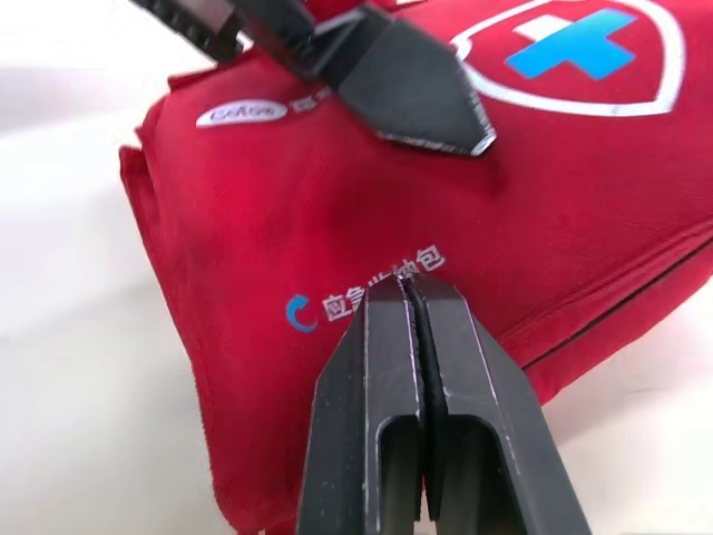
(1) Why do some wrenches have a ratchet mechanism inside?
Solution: A ratchet lets you keep turning a fastener by swinging the handle back and forth without lifting the tool off.
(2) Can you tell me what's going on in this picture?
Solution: Black gripper parts are positioned over a red fabric emergency bag with a shield and cross emblem, lying on a white surface.
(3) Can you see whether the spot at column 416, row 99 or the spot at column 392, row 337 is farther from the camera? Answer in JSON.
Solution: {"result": "spot at column 416, row 99"}
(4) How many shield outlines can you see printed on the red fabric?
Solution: Just one.
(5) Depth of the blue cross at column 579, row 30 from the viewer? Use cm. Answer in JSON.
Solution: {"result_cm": 12.7}
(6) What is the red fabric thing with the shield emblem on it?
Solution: It is a red fabric pouch, like a first-aid or emergency kit bag.
